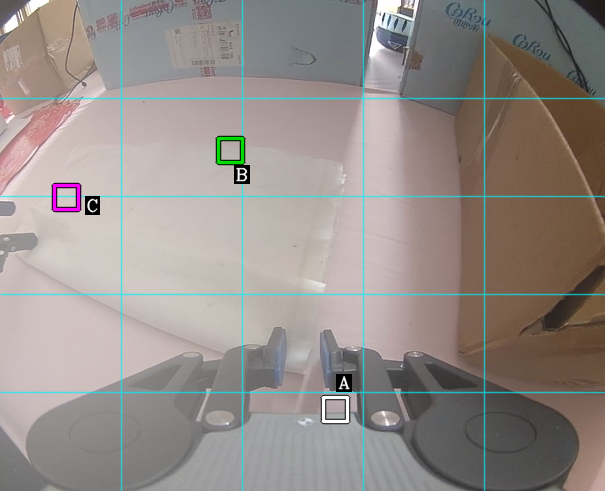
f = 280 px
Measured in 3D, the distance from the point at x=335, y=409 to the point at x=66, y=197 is 35.5 cm.
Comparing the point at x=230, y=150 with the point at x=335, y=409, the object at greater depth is the point at x=230, y=150.
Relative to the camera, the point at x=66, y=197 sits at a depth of 23.9 cm.
